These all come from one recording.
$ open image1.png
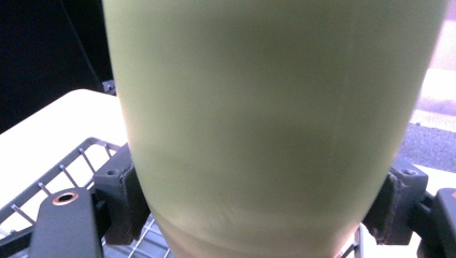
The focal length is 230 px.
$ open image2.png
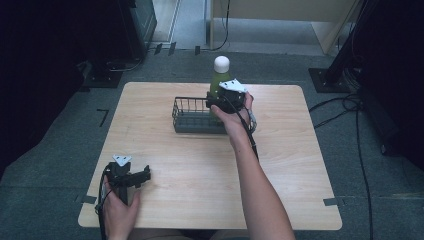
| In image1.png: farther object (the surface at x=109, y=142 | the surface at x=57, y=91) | the surface at x=57, y=91 |
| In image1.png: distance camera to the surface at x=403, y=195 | 69 millimeters |
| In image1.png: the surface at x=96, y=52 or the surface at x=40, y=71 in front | the surface at x=40, y=71 |
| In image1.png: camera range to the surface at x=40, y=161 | 344 millimeters |
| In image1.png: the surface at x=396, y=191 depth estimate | 68 millimeters |
